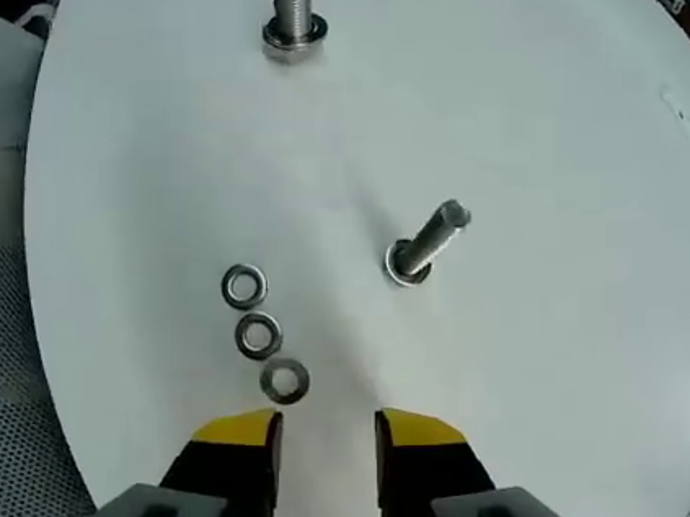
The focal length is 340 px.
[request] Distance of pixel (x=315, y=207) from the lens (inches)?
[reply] 6.0 inches
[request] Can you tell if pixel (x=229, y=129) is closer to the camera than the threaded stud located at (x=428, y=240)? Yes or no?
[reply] no
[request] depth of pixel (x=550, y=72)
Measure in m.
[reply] 0.197 meters
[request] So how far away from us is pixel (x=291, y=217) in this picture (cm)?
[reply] 15.1 centimeters
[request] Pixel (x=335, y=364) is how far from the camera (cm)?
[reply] 13.6 centimeters
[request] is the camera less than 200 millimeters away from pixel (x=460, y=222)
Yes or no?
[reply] yes
